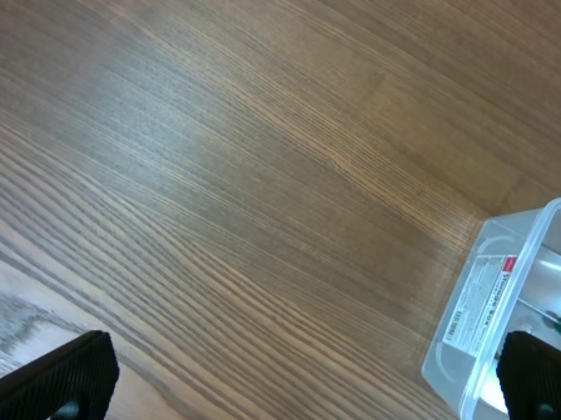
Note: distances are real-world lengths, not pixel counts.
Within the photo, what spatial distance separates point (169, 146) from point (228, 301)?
0.140 meters

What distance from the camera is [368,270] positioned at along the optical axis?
35.7cm

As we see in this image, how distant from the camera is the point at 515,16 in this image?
38.5 centimetres

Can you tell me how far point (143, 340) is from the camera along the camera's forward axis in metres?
0.340

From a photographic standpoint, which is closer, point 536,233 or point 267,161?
point 536,233

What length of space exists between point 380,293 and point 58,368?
31.0 cm

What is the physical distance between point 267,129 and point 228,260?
11.9 centimetres

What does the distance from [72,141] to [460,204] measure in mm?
343

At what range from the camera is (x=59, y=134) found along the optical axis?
0.346 metres

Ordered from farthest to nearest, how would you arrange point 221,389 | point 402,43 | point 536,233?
point 402,43 > point 221,389 > point 536,233

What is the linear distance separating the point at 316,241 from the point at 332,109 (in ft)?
0.395

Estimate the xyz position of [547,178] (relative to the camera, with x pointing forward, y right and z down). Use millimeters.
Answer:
(376, 261, -31)

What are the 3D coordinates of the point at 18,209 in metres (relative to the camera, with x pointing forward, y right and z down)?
(0.340, -0.209, -0.001)

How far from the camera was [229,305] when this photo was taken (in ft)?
1.136

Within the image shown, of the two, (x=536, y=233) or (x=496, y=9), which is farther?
(x=496, y=9)

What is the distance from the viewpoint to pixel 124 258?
0.343 meters

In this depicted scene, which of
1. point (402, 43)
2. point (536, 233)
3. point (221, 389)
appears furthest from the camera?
point (402, 43)

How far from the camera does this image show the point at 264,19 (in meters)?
0.366

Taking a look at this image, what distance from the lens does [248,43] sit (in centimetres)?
36.4

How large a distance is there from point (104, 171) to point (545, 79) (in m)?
0.422

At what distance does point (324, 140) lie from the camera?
14.26 inches

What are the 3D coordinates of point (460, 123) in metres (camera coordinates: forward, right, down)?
(0.373, 0.171, -0.083)

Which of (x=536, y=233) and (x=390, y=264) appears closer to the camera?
(x=536, y=233)
